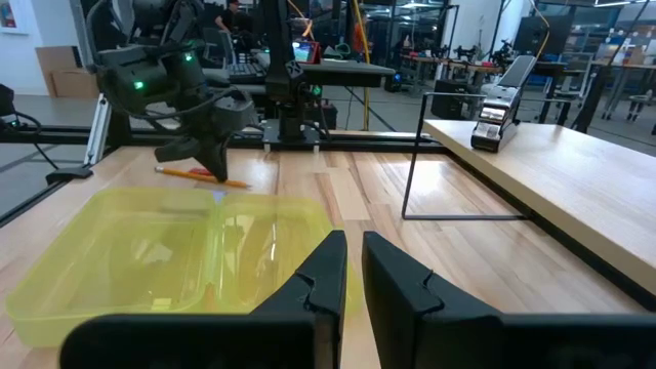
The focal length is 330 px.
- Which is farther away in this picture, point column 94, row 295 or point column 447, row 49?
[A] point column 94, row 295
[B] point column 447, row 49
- [B] point column 447, row 49
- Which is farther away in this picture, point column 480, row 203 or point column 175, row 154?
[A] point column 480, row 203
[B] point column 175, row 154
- [A] point column 480, row 203
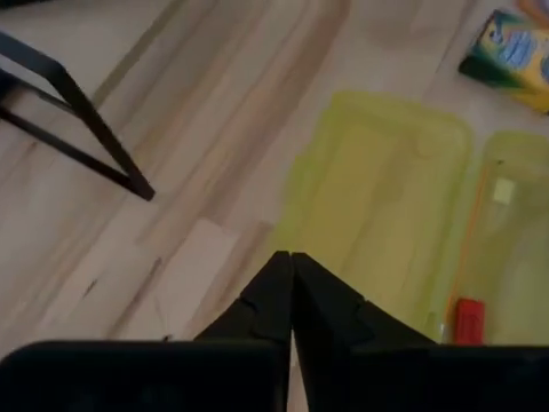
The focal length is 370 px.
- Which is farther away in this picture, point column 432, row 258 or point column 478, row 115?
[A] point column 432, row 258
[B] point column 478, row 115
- [B] point column 478, row 115
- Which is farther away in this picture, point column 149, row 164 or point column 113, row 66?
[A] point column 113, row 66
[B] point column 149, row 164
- [B] point column 149, row 164
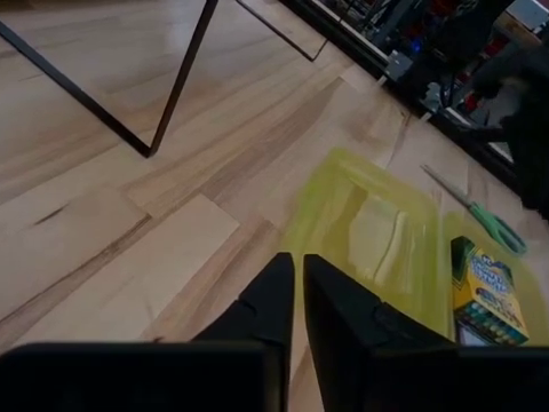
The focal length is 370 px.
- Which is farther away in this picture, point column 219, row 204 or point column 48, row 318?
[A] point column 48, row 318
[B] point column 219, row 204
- [B] point column 219, row 204
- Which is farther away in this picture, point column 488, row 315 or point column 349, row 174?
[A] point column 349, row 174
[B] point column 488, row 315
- [A] point column 349, row 174
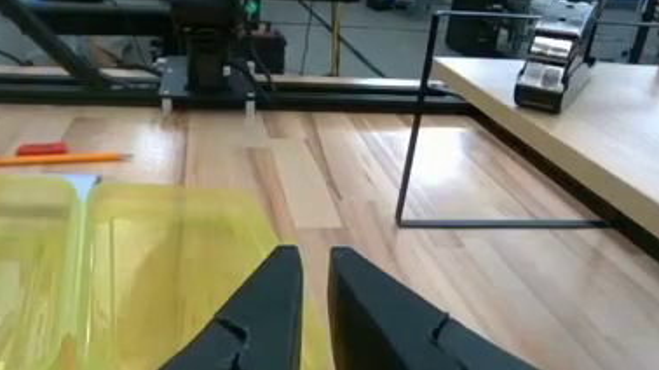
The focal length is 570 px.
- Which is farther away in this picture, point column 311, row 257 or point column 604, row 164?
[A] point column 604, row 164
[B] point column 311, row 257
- [B] point column 311, row 257
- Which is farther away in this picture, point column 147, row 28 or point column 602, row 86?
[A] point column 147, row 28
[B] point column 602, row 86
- [A] point column 147, row 28
